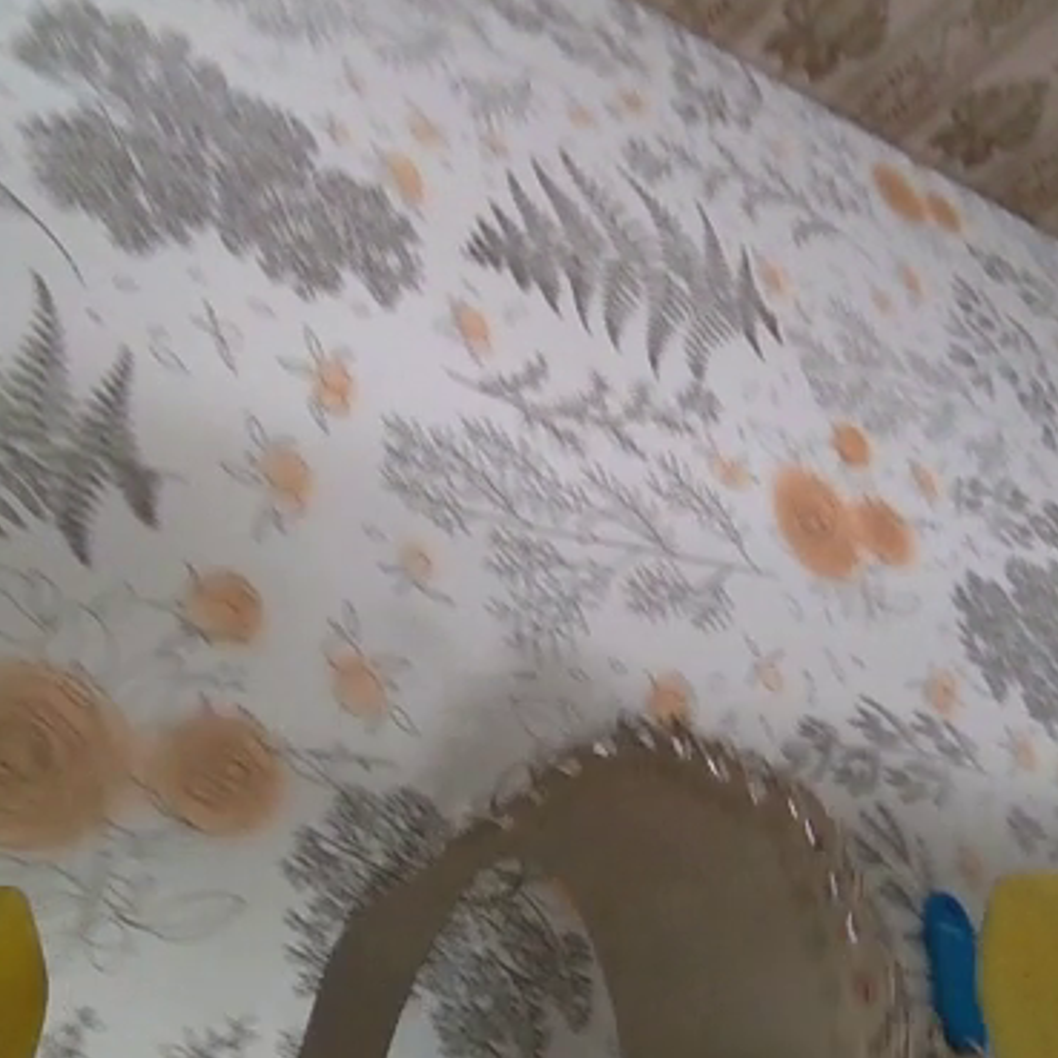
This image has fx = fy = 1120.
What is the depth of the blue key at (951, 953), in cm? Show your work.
True size ≈ 4.8 cm
Endpoints: (943, 891), (966, 1053)
Apparent size = √((966 − 943)² + (1053 − 891)²) = 164 px
Distance = focal length × true size / apparent size = 1120 × 4.8 / 164 = 32.8 cm
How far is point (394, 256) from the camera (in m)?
0.353
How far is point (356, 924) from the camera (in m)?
0.250
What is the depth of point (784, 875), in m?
0.213
